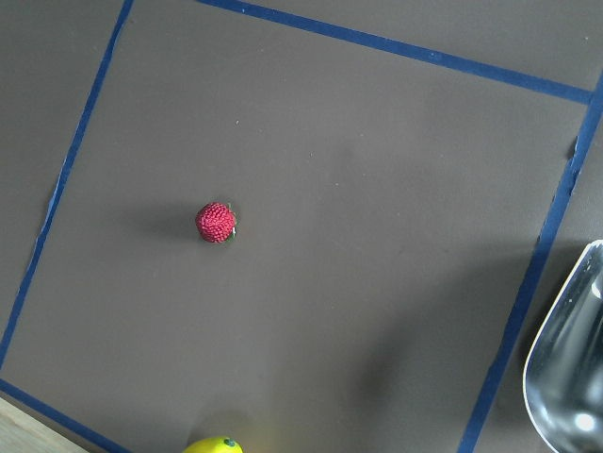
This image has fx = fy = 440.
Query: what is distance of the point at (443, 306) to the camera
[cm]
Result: That's 32.4 centimeters.
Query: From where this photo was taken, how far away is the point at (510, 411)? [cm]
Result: 31.0 centimeters or so.
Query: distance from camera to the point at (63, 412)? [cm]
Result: Approximately 39.0 centimeters.
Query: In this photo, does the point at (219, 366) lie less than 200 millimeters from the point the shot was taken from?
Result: No.
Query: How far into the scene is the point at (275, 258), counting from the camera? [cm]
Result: Roughly 35.5 centimeters.
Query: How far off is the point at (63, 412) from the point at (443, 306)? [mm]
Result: Looks like 343 millimeters.
